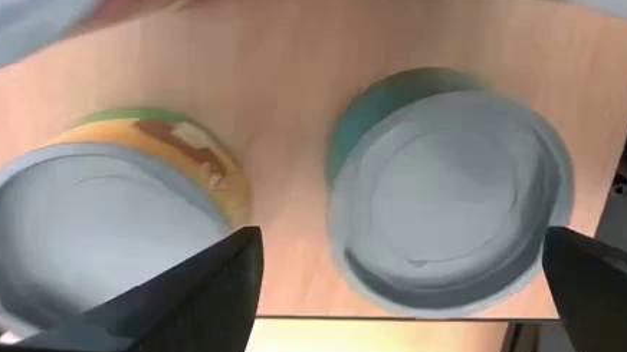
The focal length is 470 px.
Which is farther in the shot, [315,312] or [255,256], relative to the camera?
[315,312]

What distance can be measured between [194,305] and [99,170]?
55mm

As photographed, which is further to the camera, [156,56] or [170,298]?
[156,56]

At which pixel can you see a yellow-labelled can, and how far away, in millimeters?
(98, 219), 121 millimeters

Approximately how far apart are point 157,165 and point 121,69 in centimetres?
4.0

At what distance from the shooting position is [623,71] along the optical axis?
0.432 ft

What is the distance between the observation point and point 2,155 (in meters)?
0.146

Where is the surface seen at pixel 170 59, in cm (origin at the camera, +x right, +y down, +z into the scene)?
(-3.9, -3.2, 13.3)

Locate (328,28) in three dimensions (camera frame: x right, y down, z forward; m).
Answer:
(0.004, -0.041, 0.128)

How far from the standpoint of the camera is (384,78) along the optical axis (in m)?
0.134

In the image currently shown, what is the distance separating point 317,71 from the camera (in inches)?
5.25

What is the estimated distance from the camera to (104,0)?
0.053m

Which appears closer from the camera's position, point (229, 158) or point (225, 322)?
point (225, 322)

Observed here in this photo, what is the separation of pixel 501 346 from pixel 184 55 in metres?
0.208

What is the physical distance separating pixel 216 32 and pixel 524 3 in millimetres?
86

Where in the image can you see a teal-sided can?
(449,196)

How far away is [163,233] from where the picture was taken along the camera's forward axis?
122 mm

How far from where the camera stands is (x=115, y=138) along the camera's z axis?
0.116 m

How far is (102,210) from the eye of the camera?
0.120 m
